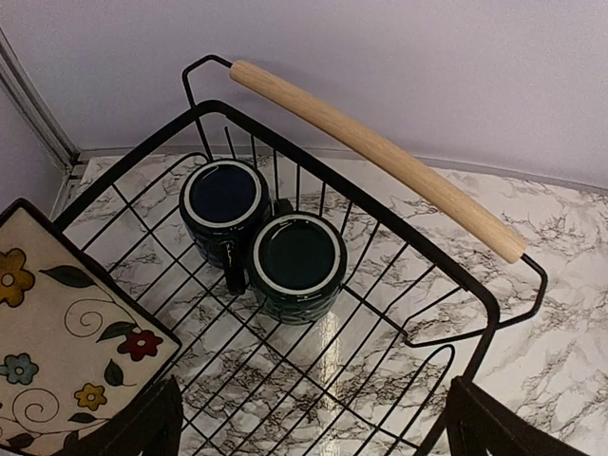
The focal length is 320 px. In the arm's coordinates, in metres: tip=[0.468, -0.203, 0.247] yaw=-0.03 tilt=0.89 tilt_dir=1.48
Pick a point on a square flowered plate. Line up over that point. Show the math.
Square flowered plate: at (81, 349)
Going straight down, the gripper lands at: (296, 387)
Error right in the image ≈ -0.192 m
Error up in the image ≈ 0.014 m
Image right, in the arm's axes = (cos(yaw), sin(yaw)) = (cos(-0.03), sin(-0.03)) = (1.000, -0.030)
Image up, in the arm's axes = (-sin(yaw), cos(yaw)) = (0.030, 1.000)
Move = error right * image right + error up * image up = -0.192 * (1.000, -0.030) + 0.014 * (0.030, 1.000) = (-0.192, 0.020) m
New position = tip + move = (0.468, -0.203) + (-0.192, 0.020) = (0.276, -0.183) m
Length of the move = sqrt((-0.192)^2 + 0.020^2) = 0.193 m
Lined up before moving (within 0.02 m)? 0.193 >= 0.02, so no
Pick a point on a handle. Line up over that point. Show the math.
Handle: at (408, 170)
Going straight down, the gripper lands at: (296, 387)
Error right in the image ≈ 0.064 m
Error up in the image ≈ 0.125 m
Image right, in the arm's axes = (cos(yaw), sin(yaw)) = (cos(-0.03), sin(-0.03)) = (1.000, -0.030)
Image up, in the arm's axes = (-sin(yaw), cos(yaw)) = (0.030, 1.000)
Move = error right * image right + error up * image up = 0.064 * (1.000, -0.030) + 0.125 * (0.030, 1.000) = (0.068, 0.123) m
New position = tip + move = (0.468, -0.203) + (0.068, 0.123) = (0.536, -0.080) m
Length of the move = sqrt(0.068^2 + 0.123^2) = 0.141 m
Lined up before moving (within 0.02 m)? 0.141 >= 0.02, so no
